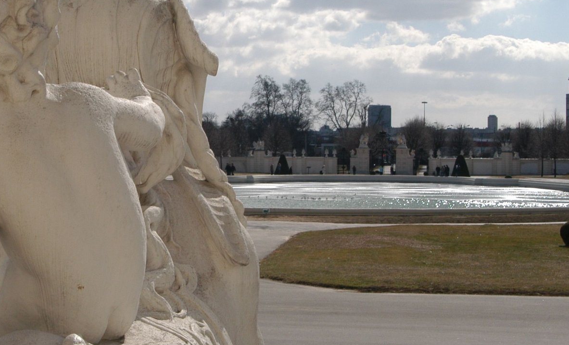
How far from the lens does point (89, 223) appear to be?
2.64 metres

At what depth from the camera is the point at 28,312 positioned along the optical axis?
278 centimetres

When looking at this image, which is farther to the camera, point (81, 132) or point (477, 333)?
point (477, 333)

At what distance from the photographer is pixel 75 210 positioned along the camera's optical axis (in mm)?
2610

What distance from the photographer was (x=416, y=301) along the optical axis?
1011 centimetres

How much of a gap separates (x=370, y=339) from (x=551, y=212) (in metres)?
18.2

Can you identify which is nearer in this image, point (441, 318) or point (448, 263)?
point (441, 318)

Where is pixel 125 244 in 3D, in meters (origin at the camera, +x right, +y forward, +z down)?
(-0.62, 2.76, 0.28)

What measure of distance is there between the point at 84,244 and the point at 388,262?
1150cm

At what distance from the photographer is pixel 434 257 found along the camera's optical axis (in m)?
14.4

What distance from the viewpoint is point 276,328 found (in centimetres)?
840

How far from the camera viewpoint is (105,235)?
269cm

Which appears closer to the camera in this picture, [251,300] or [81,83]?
[81,83]

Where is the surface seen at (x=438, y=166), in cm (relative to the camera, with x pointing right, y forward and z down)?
(1325, 6154, -51)

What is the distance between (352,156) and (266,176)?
590 inches

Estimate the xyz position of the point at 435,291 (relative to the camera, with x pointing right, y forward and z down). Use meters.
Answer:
(2.31, 11.02, 1.83)

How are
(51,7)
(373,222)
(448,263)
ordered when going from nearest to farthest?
(51,7) → (448,263) → (373,222)

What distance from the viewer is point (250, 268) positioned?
4.18 metres

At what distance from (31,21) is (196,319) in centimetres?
172

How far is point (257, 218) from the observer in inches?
885

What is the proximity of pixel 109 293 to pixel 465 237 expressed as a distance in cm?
1567

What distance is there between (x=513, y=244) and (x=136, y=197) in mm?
14777

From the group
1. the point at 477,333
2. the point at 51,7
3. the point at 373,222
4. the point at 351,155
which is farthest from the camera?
the point at 351,155
